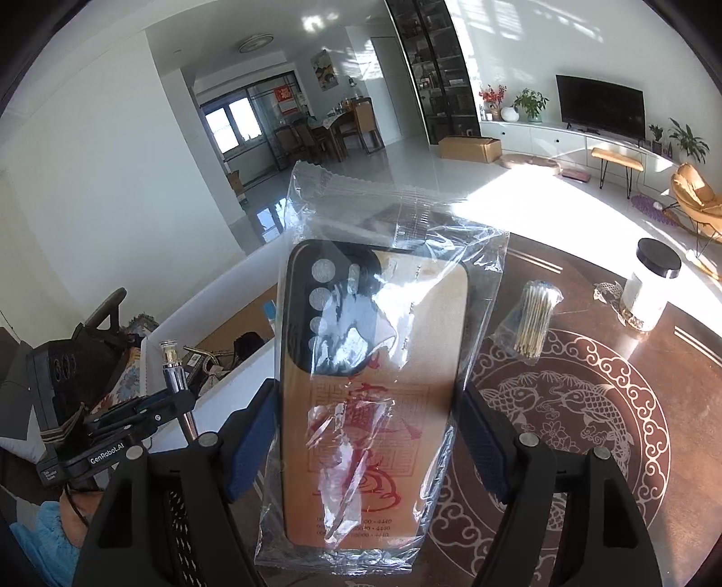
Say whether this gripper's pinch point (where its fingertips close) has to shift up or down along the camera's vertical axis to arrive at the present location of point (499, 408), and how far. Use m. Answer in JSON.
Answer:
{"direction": "down", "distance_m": 0.080}

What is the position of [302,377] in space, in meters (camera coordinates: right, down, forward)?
(-0.021, 0.022, 0.088)

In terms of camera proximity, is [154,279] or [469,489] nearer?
[469,489]

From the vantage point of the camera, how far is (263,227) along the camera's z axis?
2.634 meters

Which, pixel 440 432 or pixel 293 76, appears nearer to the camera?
pixel 440 432

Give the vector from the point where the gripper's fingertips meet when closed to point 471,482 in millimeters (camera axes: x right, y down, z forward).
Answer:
(109, 145, 106)

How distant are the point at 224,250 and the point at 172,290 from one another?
538mm

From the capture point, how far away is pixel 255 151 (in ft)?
14.349

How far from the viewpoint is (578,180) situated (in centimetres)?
168.5

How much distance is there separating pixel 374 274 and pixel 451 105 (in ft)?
11.589

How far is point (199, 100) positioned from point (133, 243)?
12.091ft

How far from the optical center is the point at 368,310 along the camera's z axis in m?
0.088

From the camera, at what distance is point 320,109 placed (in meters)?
4.273

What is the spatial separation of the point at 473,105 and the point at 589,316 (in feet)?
10.141

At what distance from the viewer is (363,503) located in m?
0.089

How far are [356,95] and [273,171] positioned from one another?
2.222 m

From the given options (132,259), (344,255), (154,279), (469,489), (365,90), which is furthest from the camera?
(365,90)

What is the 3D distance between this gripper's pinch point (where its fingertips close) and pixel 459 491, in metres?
0.208

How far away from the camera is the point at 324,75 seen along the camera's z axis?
11.892 ft

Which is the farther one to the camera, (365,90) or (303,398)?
(365,90)

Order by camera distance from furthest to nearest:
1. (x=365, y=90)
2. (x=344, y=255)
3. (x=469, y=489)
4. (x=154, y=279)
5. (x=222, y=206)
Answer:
(x=365, y=90), (x=222, y=206), (x=154, y=279), (x=469, y=489), (x=344, y=255)

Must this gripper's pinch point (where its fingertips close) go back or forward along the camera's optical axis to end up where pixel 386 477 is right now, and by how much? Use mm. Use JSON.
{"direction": "back", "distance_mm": 39}

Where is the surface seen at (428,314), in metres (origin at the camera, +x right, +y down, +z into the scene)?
(0.020, 0.001, 0.089)

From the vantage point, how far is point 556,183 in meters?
1.709

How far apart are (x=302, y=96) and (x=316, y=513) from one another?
244.58 inches

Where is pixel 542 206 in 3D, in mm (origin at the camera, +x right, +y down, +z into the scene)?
(1198, -707, 1520)

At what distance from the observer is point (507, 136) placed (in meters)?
2.181
